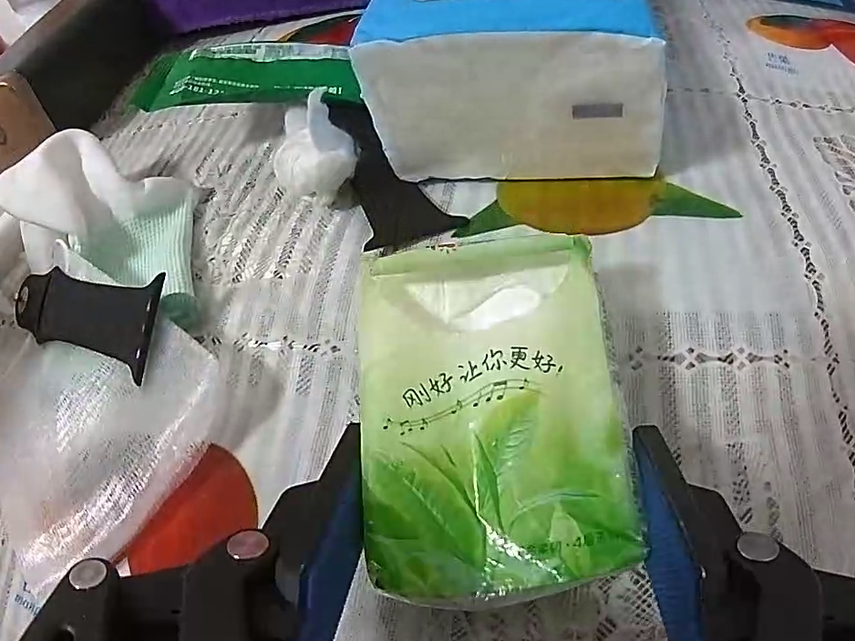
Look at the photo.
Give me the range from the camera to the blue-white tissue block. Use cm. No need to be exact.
14
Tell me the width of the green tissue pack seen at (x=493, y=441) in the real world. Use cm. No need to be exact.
5
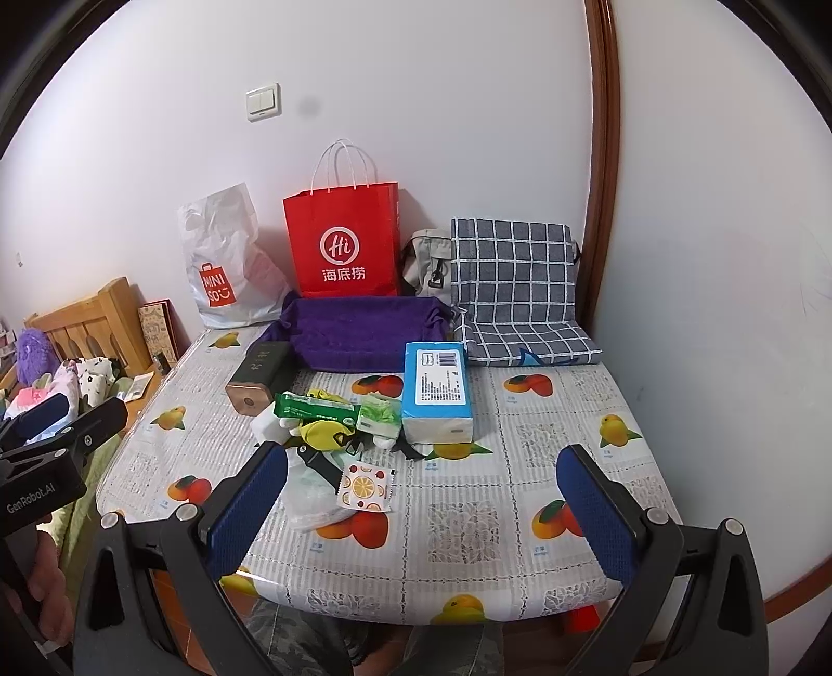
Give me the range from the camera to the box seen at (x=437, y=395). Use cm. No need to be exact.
41
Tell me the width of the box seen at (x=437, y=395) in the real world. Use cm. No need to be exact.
9
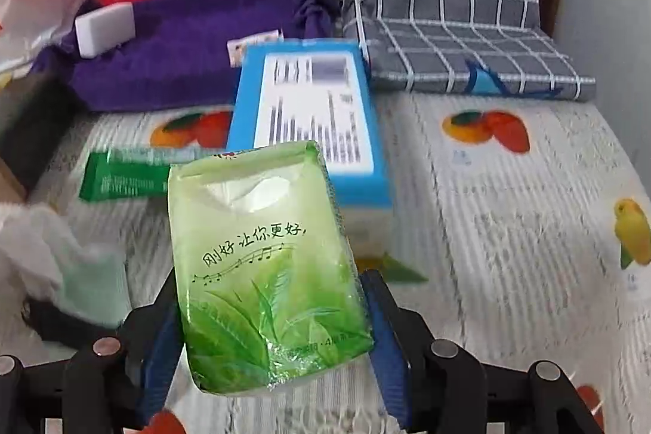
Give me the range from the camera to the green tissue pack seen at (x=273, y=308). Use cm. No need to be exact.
9
